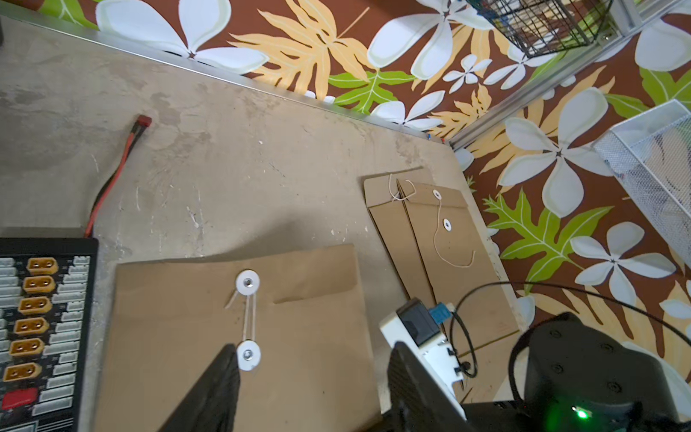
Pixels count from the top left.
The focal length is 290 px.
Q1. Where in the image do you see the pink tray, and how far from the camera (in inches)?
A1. I can't see the pink tray here.

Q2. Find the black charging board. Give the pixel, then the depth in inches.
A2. 17,335, 7.4 inches

